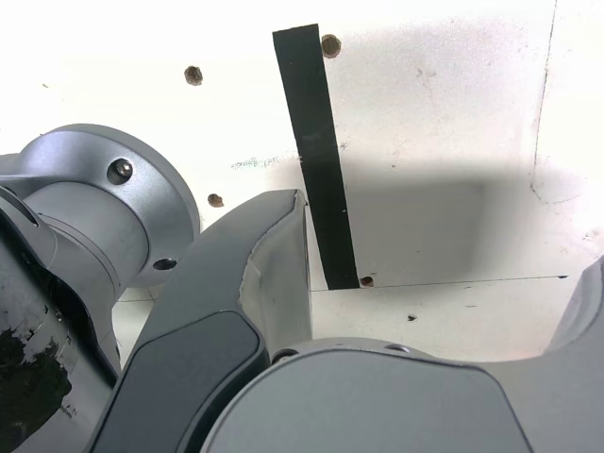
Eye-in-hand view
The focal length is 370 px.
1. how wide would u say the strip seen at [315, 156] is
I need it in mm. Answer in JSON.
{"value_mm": 19}
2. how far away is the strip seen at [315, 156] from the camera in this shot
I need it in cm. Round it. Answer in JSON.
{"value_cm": 19}
